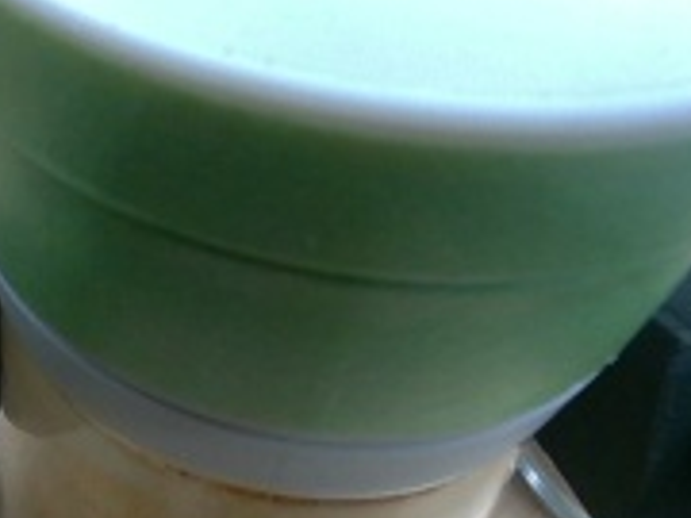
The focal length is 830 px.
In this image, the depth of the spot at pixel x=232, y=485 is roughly 7.2 centimetres.
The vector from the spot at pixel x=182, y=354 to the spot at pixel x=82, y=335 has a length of 0.9 centimetres.
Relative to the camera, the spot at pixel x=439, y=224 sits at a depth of 5.3 centimetres.
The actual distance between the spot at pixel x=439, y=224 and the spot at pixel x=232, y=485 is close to 3.2 centimetres.
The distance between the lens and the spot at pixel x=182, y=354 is 6.1 centimetres.
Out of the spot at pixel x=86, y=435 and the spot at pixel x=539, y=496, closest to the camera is the spot at pixel x=86, y=435.
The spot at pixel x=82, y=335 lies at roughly 6.3 centimetres from the camera.
